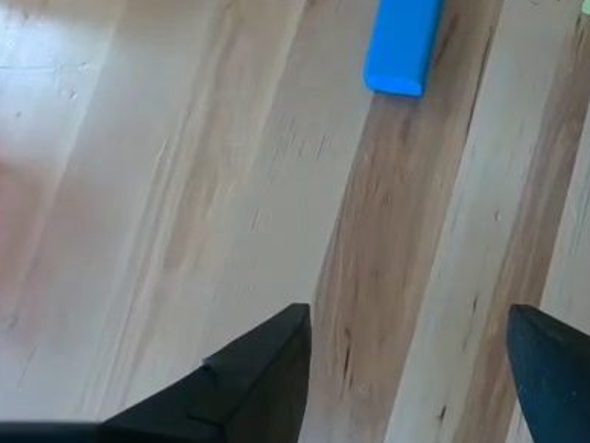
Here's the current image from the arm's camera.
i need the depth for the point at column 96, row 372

It's about 23.3 cm away.

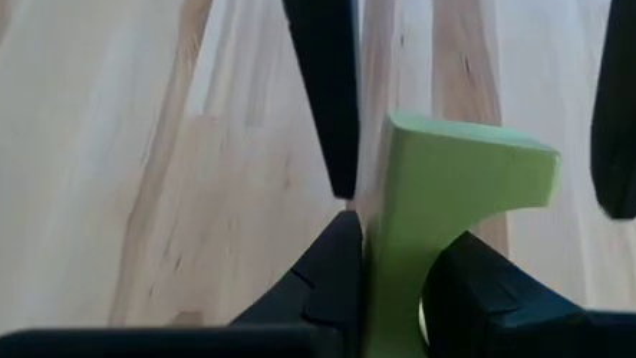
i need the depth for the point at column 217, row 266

It's about 21.4 cm away.

